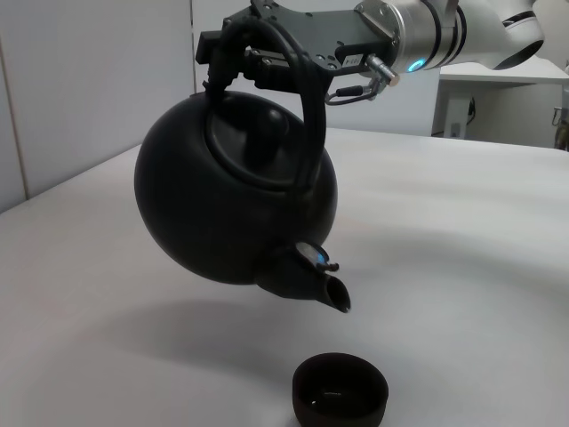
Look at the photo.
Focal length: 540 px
Operator: Is the surface at column 540, row 76 in front of the round matte-black teapot at column 236, row 200, as seen from the camera?
Robot: no
Operator: in the picture how much farther away the surface at column 514, row 77 is than the surface at column 90, row 317
Round it. Reply in plain English.
Robot: About 49in further away.
Operator: What distance is the small black teacup at column 340, row 390 from the camera at? Round it. Reply in plain English.
Robot: About 12in from the camera.
Operator: Find how much deeper the surface at column 42, row 165 is than the surface at column 436, row 373 in this image. Round it. Reply in plain English.
Robot: The surface at column 42, row 165 sits 10in further back.
Operator: i need the depth for the surface at column 172, row 65
Round it. Reply in plain English.
Robot: I'd say 33in.
